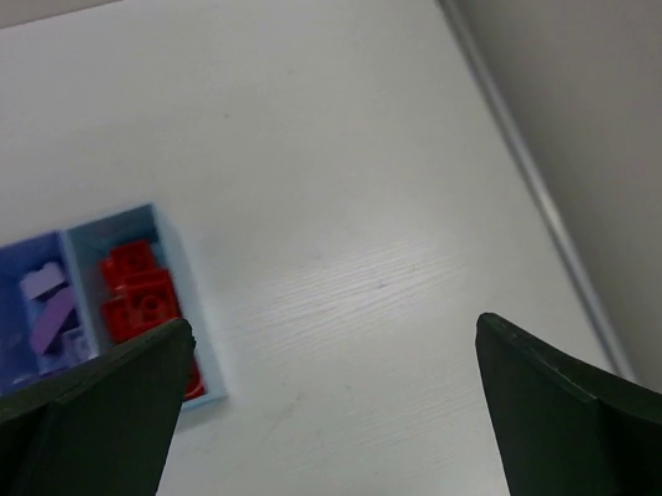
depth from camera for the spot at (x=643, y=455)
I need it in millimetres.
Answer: 61
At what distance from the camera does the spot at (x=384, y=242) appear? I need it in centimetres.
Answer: 47.9
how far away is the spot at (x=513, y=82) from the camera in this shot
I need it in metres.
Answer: 0.547
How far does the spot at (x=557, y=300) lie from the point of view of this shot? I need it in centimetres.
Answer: 46.9
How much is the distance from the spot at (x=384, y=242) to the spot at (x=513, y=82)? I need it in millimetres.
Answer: 245
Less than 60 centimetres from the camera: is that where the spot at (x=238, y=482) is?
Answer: yes
